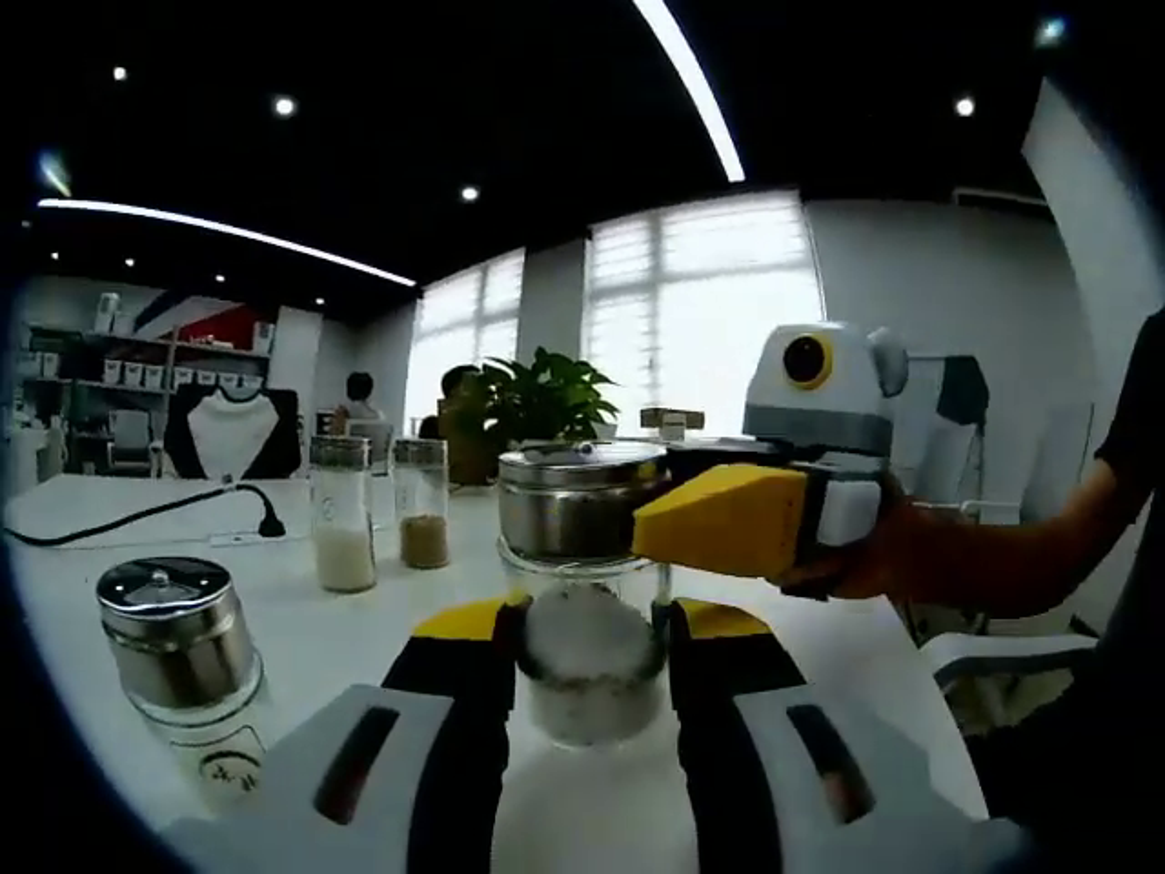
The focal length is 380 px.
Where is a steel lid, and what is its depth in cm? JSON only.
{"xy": [552, 465], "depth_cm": 8.3}
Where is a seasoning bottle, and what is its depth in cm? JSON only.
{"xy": [419, 459], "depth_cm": 31.9}
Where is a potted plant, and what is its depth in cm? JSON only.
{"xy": [506, 405], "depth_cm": 89.2}
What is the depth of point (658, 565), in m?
0.089
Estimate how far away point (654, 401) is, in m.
2.540
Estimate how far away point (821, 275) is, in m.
1.952
